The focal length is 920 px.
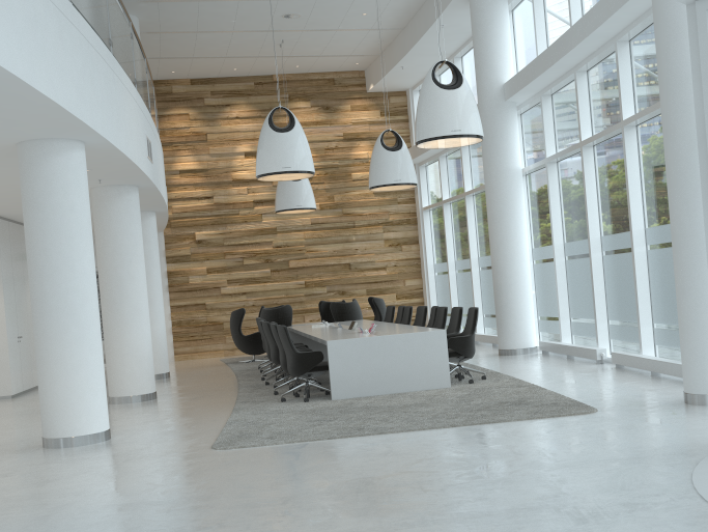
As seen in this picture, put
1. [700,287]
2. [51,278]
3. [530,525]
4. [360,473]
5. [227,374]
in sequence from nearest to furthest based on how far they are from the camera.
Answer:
[530,525]
[360,473]
[700,287]
[51,278]
[227,374]

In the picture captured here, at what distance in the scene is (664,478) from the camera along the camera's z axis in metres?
5.58

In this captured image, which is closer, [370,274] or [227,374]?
[227,374]

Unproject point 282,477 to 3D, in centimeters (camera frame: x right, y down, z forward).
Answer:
(-53, 156, 676)

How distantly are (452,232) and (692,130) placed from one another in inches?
506

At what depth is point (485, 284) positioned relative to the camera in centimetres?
1914

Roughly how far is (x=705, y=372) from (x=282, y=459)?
3.91m

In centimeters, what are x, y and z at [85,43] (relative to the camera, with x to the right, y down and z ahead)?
(-260, -216, 913)

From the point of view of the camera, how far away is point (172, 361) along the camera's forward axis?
870 inches

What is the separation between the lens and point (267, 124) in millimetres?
13600

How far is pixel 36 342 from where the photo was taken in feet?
31.1

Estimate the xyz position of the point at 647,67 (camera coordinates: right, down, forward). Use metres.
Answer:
(3.60, -2.43, 11.19)

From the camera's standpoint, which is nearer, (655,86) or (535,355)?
(655,86)

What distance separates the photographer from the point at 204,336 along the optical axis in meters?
22.2

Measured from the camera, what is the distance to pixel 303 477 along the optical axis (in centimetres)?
669

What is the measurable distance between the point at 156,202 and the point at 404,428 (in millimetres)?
8809

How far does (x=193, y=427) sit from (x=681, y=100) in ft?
19.6

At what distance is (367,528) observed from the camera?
5.09m

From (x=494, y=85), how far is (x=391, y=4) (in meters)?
3.36

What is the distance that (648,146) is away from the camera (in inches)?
446

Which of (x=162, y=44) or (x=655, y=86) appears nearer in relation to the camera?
(x=655, y=86)

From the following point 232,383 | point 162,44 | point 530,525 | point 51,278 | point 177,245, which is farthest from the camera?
point 177,245

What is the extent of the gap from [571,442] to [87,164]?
692cm
